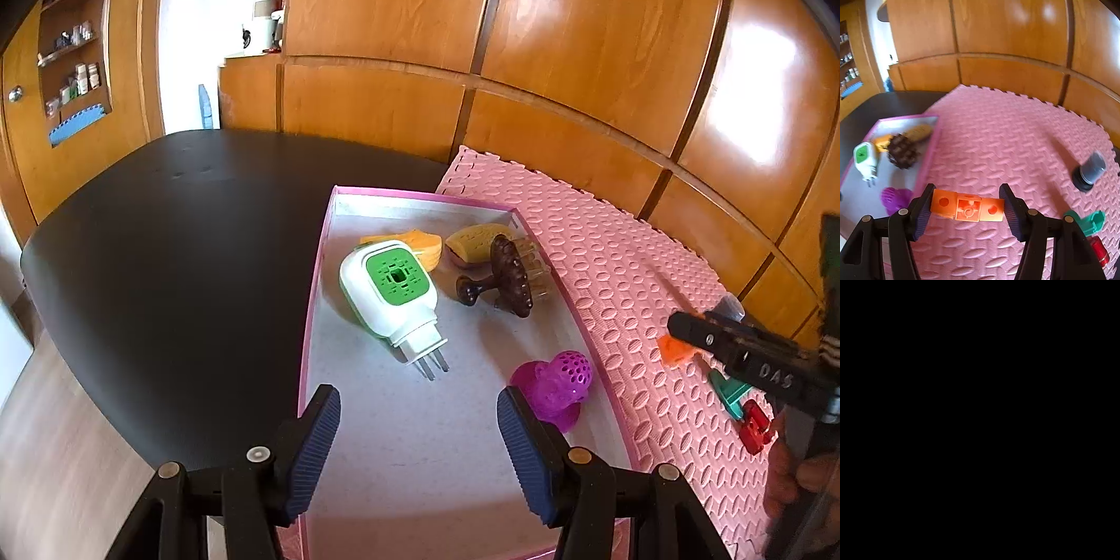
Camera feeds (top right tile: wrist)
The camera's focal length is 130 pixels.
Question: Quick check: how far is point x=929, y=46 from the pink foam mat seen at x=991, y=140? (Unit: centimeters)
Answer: 47.6 centimeters.

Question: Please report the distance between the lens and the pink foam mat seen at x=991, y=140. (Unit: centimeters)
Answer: 26.9 centimeters.

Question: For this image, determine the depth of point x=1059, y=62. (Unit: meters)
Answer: 0.296 meters.

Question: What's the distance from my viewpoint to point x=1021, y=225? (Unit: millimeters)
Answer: 65 millimeters.

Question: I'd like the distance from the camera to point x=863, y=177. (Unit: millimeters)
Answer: 186 millimeters.

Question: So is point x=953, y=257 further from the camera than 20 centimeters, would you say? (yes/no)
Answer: No.

